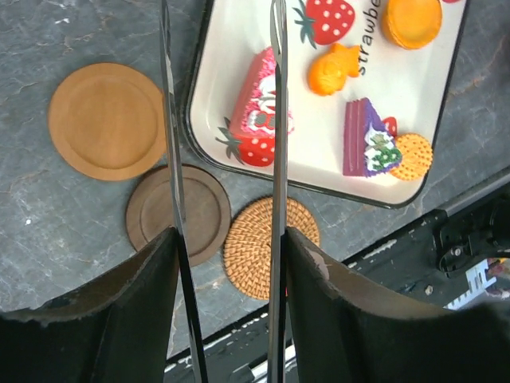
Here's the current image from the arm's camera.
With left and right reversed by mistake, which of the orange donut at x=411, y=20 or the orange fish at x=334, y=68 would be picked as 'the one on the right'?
the orange fish

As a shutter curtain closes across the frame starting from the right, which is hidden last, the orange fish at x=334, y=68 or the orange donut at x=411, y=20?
the orange fish

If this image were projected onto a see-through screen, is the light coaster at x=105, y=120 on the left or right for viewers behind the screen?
right

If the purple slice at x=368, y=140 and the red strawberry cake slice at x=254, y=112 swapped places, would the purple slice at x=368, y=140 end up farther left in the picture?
yes

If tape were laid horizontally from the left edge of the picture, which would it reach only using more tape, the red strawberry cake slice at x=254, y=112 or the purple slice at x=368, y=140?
the purple slice

